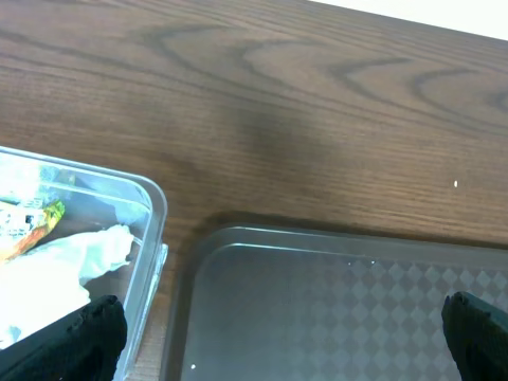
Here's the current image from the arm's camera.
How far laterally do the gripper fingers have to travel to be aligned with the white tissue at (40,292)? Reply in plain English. The left/right gap between the gripper fingers and the white tissue at (40,292) measures 16.1 cm to the left.
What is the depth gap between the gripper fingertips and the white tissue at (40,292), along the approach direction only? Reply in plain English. The axial distance from the jaws to the white tissue at (40,292) is 10.3 cm.
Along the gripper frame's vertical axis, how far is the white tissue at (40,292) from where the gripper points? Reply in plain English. For the arm to point straight at the white tissue at (40,292), its up/down shift in the gripper frame is 8.9 cm down.
